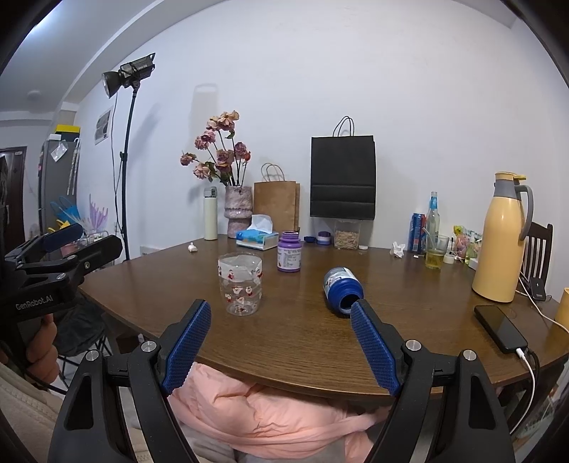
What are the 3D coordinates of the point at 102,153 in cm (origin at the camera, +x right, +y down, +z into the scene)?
(-165.3, -81.7, 140.0)

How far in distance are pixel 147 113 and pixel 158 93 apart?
0.563 ft

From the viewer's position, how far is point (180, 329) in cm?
8.2

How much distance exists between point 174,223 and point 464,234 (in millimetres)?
1509

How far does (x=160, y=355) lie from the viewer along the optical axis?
66mm

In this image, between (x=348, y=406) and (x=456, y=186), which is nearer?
(x=348, y=406)

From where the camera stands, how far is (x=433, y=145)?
2.315 feet

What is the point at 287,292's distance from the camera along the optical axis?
436mm

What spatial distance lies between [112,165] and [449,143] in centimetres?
226.5

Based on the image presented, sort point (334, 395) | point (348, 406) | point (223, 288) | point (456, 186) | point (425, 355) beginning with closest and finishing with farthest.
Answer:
point (425, 355) → point (334, 395) → point (348, 406) → point (223, 288) → point (456, 186)

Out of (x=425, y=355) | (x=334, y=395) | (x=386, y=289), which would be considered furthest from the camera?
(x=386, y=289)

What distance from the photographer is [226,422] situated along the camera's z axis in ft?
0.585

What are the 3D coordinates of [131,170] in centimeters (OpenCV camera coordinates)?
(-111.1, -52.9, 128.4)

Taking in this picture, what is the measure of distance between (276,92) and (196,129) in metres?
0.492

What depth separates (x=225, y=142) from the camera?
99.1 centimetres

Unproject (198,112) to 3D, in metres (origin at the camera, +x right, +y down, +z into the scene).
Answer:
(-0.472, -0.738, 1.029)

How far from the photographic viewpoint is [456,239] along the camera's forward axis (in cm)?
69.9

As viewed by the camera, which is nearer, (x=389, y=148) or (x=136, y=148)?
(x=389, y=148)

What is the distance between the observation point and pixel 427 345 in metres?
0.237

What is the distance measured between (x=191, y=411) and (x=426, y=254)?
0.737 metres

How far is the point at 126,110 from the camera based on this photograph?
4.032 feet

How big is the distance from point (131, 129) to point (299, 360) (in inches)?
72.67

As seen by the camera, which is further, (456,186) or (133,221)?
(133,221)
